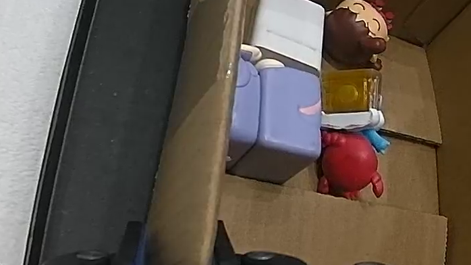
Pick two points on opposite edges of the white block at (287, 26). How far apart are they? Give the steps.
Physical size ≈ 3.5 cm
Opposite edges: (255, 13), (322, 40)
Size in pixels = √((322 - 255)² + (40 - 13)²) = 72 px
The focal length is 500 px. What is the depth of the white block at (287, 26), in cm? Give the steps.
Distance = focal length · physical size / size in pixels = 500 · 3.5 / 72 = 24.3 cm
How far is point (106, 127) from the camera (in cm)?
22.2
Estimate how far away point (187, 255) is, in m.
0.124
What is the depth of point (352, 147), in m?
0.213
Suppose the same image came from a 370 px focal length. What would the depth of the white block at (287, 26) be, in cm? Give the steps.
Distance = focal length · physical size / size in pixels = 370 · 3.5 / 72 = 18.0 cm
